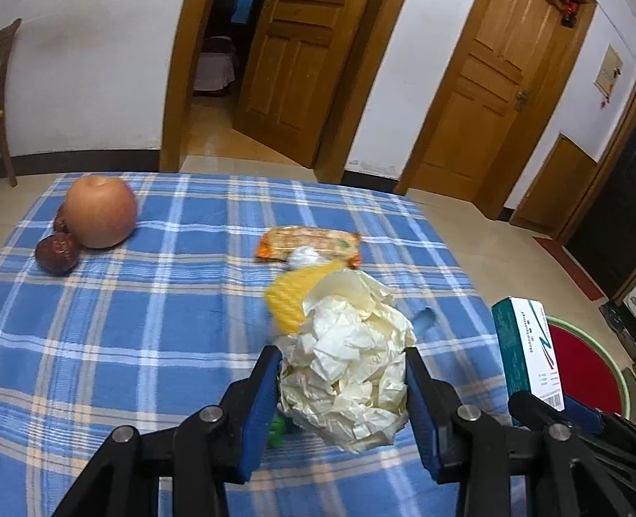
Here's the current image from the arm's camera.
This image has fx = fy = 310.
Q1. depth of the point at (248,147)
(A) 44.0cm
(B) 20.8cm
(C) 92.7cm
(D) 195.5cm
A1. D

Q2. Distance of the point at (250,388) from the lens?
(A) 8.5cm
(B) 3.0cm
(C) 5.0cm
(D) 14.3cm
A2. A

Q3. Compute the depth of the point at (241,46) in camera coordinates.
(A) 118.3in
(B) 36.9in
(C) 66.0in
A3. A

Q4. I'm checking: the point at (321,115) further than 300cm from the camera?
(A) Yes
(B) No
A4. B

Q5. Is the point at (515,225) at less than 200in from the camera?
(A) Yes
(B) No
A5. A

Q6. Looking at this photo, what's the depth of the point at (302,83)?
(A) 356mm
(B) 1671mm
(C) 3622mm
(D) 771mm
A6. B

